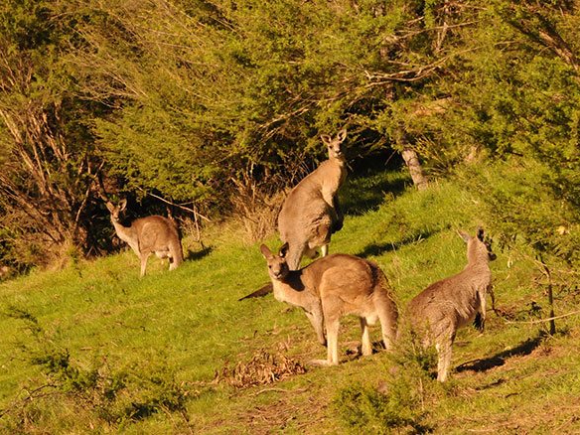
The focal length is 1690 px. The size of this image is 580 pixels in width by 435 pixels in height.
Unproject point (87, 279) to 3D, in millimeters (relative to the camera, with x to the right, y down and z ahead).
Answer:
(-4972, 1527, 41640)

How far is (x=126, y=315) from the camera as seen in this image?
3232 centimetres

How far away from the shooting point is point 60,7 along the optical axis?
4721 cm

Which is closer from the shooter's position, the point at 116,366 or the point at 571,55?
the point at 571,55

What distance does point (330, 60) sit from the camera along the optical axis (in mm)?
29404

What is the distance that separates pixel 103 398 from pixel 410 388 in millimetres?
6089

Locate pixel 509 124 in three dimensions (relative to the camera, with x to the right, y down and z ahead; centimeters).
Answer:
(212, -89, 1628)

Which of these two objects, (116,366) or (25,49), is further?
(25,49)

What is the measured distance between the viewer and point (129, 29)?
44.3m

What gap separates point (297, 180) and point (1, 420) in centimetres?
2271

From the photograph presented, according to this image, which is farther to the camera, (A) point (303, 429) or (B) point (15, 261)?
(B) point (15, 261)

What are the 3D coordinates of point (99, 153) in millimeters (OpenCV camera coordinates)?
(-5367, -1808, 47766)

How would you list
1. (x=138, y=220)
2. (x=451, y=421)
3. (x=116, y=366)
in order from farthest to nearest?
(x=138, y=220) → (x=116, y=366) → (x=451, y=421)

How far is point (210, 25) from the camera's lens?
4069 centimetres

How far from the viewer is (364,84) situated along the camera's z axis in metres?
30.9

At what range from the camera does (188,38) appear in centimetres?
3860

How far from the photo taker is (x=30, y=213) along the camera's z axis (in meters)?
48.1

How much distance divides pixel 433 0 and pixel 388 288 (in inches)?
436

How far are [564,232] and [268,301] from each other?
1262 cm

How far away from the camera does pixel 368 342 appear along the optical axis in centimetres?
2017

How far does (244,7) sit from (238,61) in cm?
110

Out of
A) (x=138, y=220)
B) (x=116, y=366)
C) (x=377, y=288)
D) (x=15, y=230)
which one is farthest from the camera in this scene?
(x=15, y=230)

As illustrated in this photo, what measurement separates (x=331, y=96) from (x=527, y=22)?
1254cm
